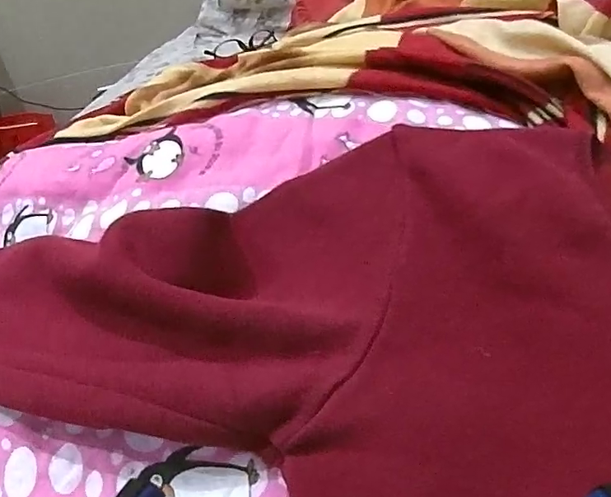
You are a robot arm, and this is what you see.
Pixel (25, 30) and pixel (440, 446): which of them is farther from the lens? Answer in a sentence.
Checking pixel (25, 30) against pixel (440, 446), the farther from the camera turns out to be pixel (25, 30).
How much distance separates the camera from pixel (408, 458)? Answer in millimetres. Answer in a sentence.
Looking through the camera, pixel (408, 458) is about 170 mm away.
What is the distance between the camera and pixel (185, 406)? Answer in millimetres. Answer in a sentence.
Relative to the camera, pixel (185, 406) sits at a depth of 189 mm.
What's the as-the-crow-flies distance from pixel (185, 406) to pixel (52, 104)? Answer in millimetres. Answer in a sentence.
Pixel (185, 406) and pixel (52, 104) are 1574 mm apart.
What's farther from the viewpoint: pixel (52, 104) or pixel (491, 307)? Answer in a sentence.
From the camera's viewpoint, the farther of pixel (52, 104) and pixel (491, 307) is pixel (52, 104).
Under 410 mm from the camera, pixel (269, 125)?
Yes.
